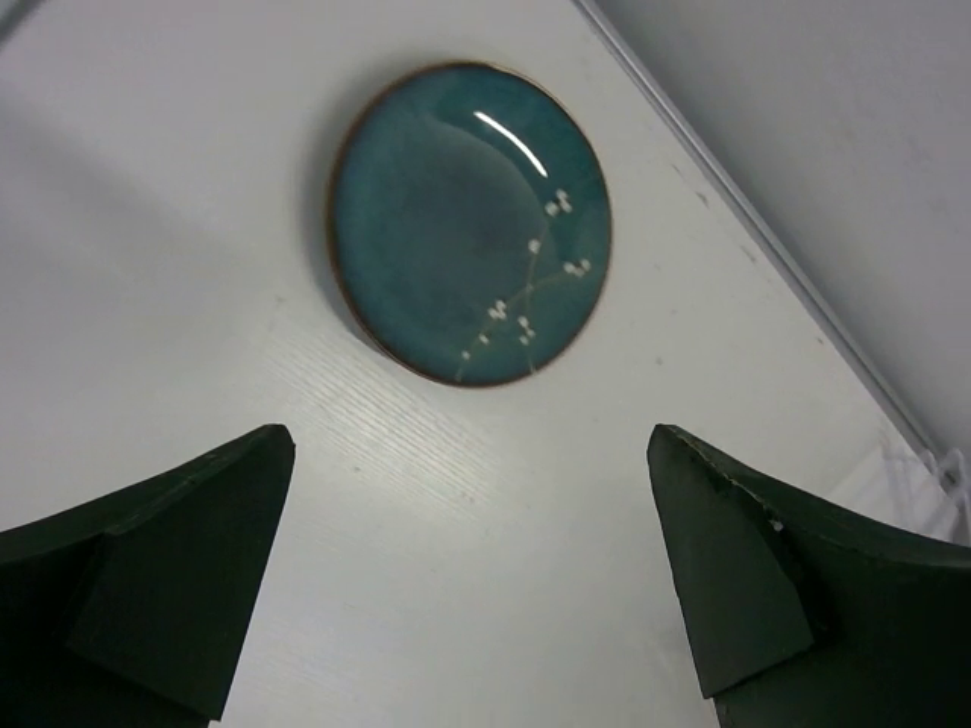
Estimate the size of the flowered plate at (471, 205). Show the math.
Physical span ≈ 21.4 cm
Edge pixels: (470, 62), (470, 385)
Span in the image = 385 - 62 = 323 px
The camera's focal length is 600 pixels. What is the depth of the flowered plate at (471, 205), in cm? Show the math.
Depth = focal length × physical span / span in the image = 600 × 21.4 / 323 = 39.8 cm
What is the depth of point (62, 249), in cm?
30.7
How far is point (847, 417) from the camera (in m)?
0.666
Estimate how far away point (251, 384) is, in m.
0.359
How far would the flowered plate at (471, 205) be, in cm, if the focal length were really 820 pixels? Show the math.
Depth = focal length × physical span / span in the image = 820 × 21.4 / 323 = 54.3 cm
